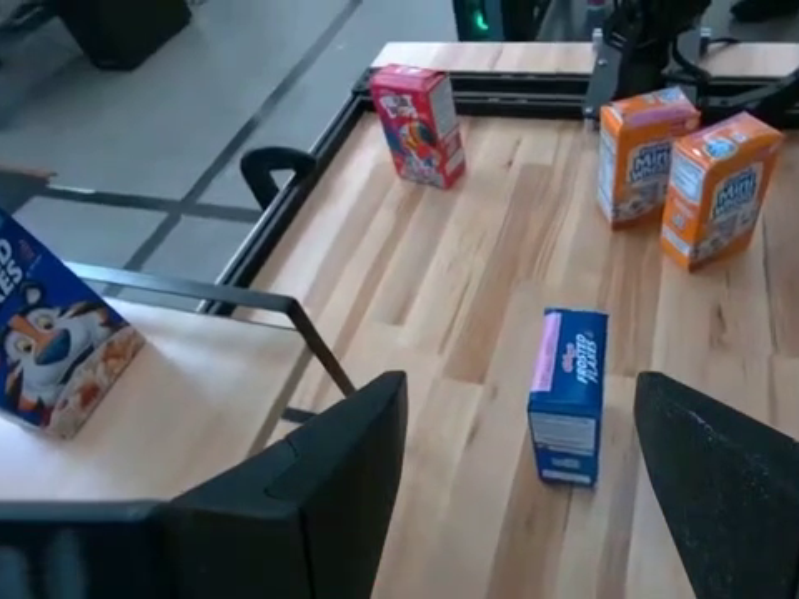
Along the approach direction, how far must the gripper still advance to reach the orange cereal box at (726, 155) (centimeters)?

33

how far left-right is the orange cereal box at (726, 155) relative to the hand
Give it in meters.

right: 0.18

